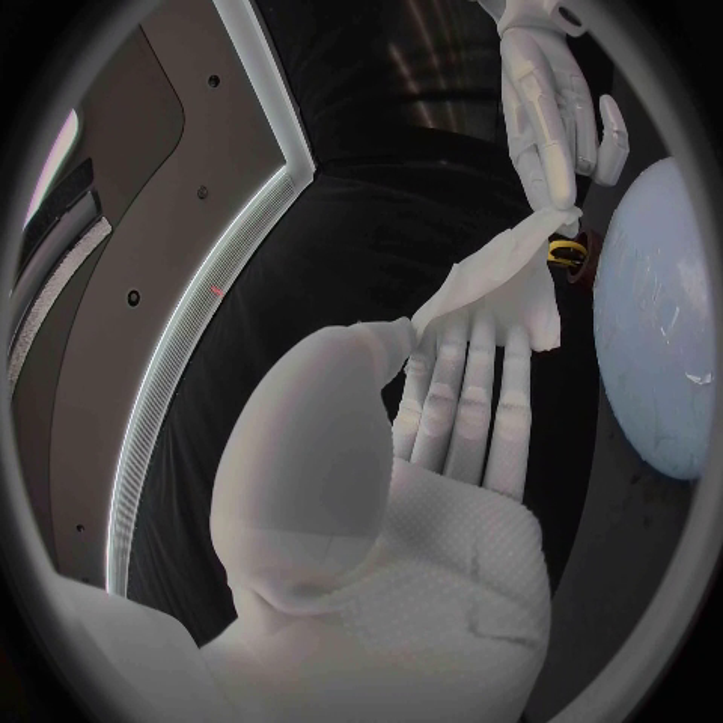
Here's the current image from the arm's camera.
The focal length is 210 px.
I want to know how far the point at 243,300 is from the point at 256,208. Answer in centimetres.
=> About 52.6 cm.
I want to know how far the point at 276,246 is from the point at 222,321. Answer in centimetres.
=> About 49.8 cm.
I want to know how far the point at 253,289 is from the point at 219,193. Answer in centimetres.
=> About 56.6 cm.
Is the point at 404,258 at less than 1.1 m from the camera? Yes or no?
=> Yes.
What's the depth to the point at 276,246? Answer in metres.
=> About 1.118 m.
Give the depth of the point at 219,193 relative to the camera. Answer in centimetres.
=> About 88.0 cm.
